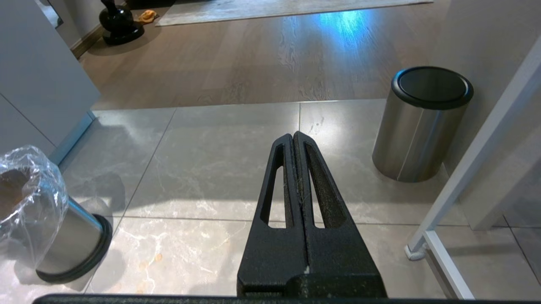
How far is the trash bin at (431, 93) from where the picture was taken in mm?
723
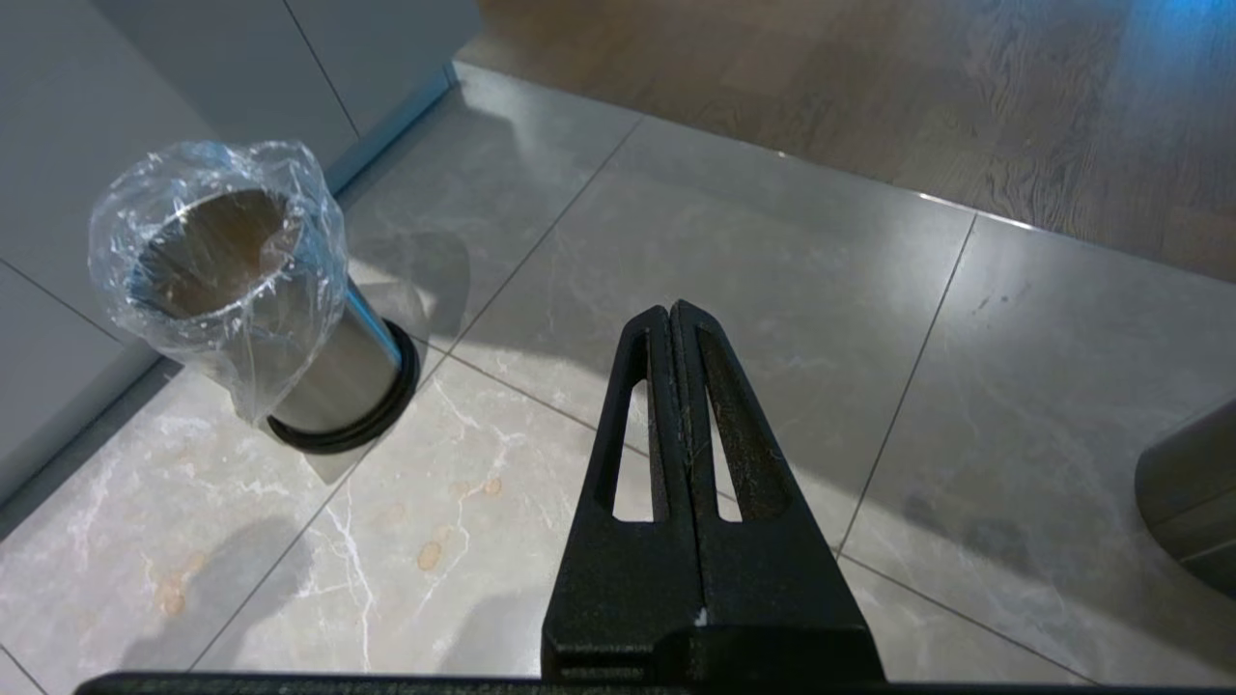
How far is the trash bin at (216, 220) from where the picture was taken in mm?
718
